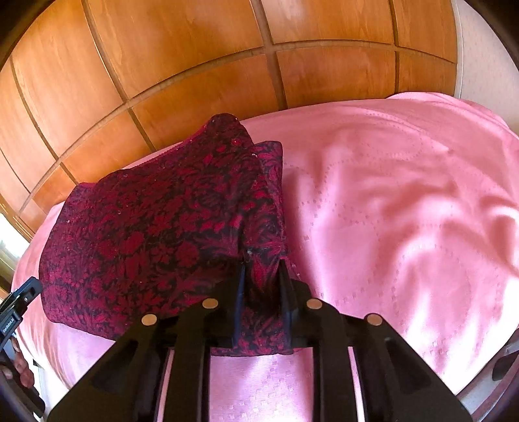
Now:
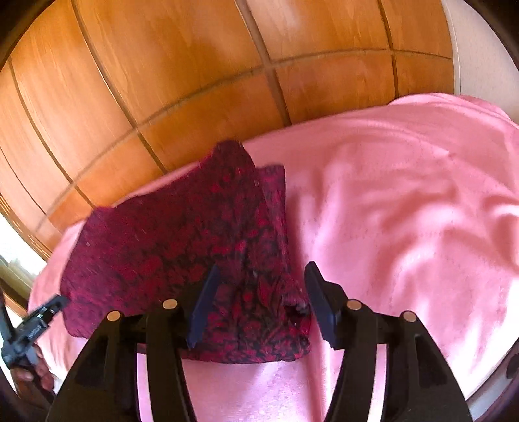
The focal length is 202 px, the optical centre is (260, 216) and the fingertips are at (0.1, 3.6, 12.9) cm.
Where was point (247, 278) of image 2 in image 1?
[241, 256]
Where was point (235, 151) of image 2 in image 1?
[231, 124]
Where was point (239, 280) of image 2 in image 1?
[233, 262]
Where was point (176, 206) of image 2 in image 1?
[164, 179]
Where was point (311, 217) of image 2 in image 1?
[309, 198]
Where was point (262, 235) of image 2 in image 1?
[260, 208]
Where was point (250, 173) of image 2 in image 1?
[247, 145]
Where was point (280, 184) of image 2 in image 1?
[278, 161]
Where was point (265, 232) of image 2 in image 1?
[264, 205]
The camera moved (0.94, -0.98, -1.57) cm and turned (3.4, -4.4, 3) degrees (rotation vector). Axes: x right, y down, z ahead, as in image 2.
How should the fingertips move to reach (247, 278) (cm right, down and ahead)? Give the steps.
Match in image 1: (241, 256)
Lens distortion: too large to triangulate
Depth ≈ 15.6 cm
Right of the camera = (x − centre x) × depth ÷ focal length = (247 − 260) × 15.6 ÷ 202 = -1.0 cm
Down from the camera = (y − centre y) × depth ÷ focal length = (278 − 216) × 15.6 ÷ 202 = 4.8 cm
From the fingertips = (right, down, depth) − fingertips = (-1.0, 4.8, 15.6) − (0.1, 3.6, 12.9) = (-1.1, 1.2, 2.7) cm
Would closing now pinch that exact spot? no
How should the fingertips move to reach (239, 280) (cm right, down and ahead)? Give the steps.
Match in image 1: (233, 262)
Lens distortion: too large to triangulate
Depth ≈ 15.6 cm
Right of the camera ≈ -1.7 cm
Down from the camera ≈ 5.2 cm
From the fingertips = (right, down, depth) − fingertips = (-1.7, 5.2, 15.6) − (0.1, 3.6, 12.9) = (-1.8, 1.6, 2.7) cm
Would closing now pinch that exact spot? no
